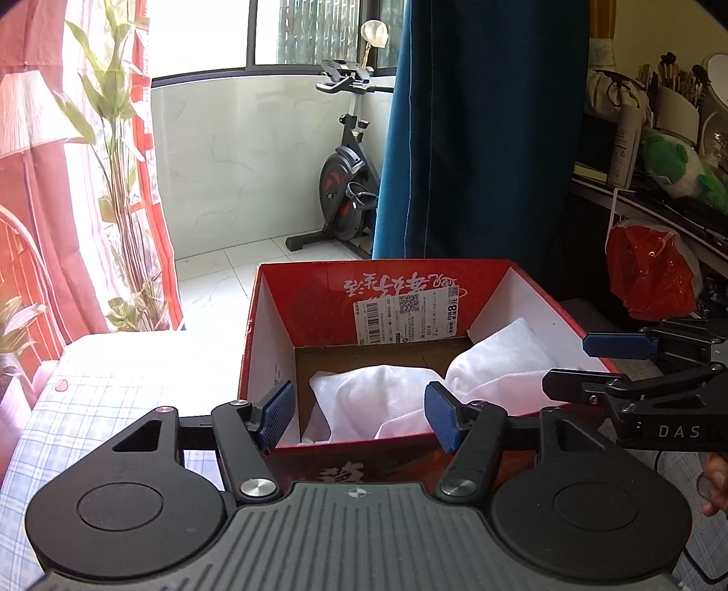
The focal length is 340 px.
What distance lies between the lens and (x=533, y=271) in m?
0.52

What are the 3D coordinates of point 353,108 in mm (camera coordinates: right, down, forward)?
(-23, -976, 1473)

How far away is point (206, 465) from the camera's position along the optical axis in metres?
0.28

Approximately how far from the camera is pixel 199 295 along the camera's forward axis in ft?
4.84

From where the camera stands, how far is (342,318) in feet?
1.29

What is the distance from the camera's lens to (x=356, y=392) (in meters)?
0.29

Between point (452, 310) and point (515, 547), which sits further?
point (452, 310)

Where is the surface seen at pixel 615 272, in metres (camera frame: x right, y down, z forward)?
(0.351, -0.048, 0.366)

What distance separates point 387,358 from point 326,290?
0.371 feet

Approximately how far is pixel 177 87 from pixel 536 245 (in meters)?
1.80

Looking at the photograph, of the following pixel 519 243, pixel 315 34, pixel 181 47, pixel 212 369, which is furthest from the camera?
pixel 315 34

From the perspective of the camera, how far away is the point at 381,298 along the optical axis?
0.39 m

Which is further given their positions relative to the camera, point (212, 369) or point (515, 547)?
point (212, 369)

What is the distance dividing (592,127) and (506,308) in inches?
16.90

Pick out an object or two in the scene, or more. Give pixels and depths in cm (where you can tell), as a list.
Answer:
- tabletop (113,391): 33.7 cm
- red box (269,346)
- white cloth (409,400)

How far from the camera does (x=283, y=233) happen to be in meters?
2.04

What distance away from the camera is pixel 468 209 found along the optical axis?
457 mm

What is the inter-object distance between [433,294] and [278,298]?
18.0 centimetres
